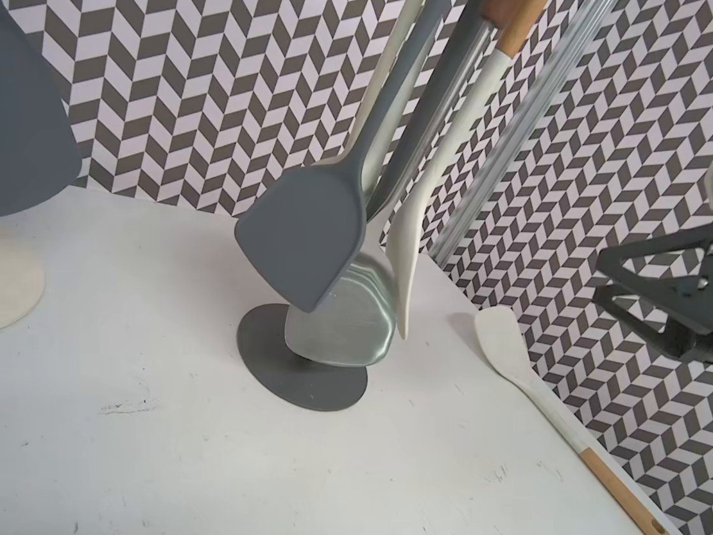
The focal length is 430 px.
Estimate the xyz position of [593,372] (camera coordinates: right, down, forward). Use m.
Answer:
(0.384, 0.163, 0.704)

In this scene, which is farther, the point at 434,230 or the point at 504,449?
the point at 434,230

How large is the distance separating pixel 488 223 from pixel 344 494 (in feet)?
2.178

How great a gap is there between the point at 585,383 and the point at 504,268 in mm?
236

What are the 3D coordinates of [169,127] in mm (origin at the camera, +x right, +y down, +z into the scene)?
(-215, -147, 503)

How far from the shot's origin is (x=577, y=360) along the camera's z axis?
723 millimetres

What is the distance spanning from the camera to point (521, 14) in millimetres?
291

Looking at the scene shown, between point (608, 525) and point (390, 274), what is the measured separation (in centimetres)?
37.1

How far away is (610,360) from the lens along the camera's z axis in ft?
2.255

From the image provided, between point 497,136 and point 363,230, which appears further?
point 497,136

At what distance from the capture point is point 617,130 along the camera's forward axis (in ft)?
2.398

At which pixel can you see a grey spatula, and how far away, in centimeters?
(300, 243), 32.3 centimeters

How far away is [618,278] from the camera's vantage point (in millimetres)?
312

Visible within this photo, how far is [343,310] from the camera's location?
0.344m

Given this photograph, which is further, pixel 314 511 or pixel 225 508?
pixel 314 511

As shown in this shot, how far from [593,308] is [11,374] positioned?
2.495ft

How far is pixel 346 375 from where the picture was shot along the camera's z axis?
0.442 m

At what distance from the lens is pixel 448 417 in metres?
0.478
